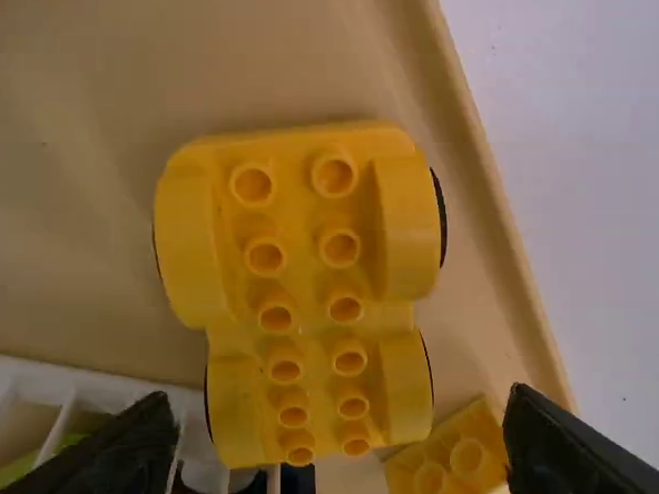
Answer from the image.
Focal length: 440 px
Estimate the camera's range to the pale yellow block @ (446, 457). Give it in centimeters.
Roughly 14.5 cm.
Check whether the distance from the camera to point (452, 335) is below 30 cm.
yes
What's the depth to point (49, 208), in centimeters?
Estimated at 10.8 cm.
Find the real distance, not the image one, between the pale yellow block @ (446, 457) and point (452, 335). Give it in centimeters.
It's about 4.3 cm.
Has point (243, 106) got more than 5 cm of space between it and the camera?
yes
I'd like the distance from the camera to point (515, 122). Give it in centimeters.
Maybe 11.0 cm.
